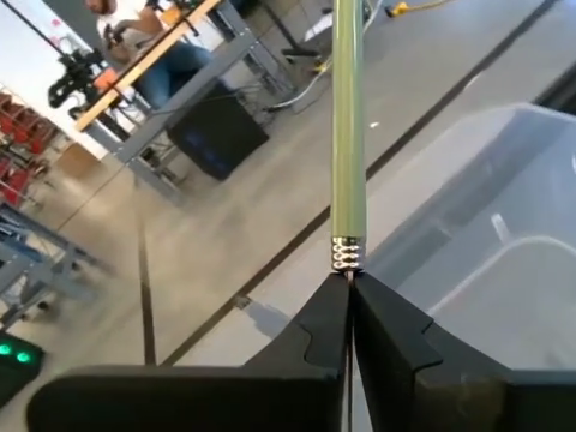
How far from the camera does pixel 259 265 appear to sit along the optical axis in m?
1.78

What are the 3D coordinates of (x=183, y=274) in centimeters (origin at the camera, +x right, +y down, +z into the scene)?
(-57.3, 32.0, 216.7)

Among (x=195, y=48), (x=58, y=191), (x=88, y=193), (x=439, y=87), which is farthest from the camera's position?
(x=58, y=191)

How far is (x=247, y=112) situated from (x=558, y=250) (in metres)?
2.50

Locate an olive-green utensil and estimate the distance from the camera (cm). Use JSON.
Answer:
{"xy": [347, 120], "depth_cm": 10.0}

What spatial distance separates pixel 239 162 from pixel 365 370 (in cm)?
261.5

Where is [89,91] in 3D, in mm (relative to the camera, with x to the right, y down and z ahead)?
(-1231, -772, 2483)

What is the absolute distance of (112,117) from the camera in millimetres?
2735

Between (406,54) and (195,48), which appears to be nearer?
(406,54)

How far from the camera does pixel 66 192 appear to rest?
467.7 centimetres

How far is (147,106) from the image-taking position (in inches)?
107.64

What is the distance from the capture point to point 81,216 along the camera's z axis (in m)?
4.16

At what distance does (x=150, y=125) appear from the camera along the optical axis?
258.6cm

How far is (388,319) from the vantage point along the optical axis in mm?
74

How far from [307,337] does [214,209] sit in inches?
95.21

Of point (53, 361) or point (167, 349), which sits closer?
point (167, 349)

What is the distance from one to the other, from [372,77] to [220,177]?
3.829 ft

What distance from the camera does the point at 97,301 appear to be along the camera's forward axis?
8.639ft
